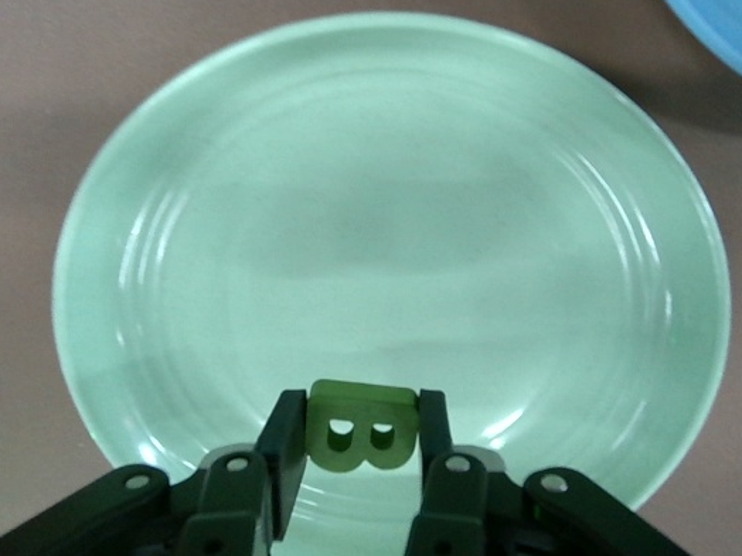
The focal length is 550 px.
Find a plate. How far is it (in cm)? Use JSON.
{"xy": [401, 200], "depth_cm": 16.7}
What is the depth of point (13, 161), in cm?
16.8
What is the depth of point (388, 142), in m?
0.160
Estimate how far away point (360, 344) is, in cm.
18.6
